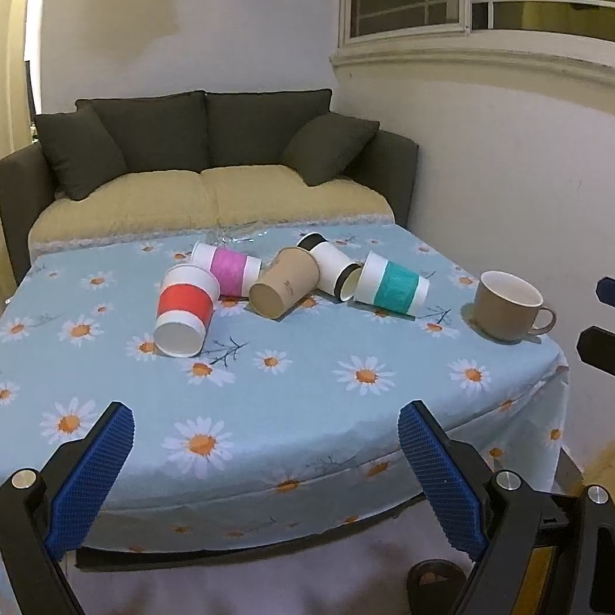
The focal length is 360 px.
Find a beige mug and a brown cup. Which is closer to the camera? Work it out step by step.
Beige mug: pixel (506, 304), depth ≈ 38.4 cm
Brown cup: pixel (290, 278), depth ≈ 44.0 cm
Comparison: 38.4 < 44.0
Closer: beige mug
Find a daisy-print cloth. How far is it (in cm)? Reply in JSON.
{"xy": [265, 438], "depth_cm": 29.8}
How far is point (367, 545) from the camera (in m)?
0.555
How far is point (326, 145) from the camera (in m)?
1.159
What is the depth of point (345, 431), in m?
0.309
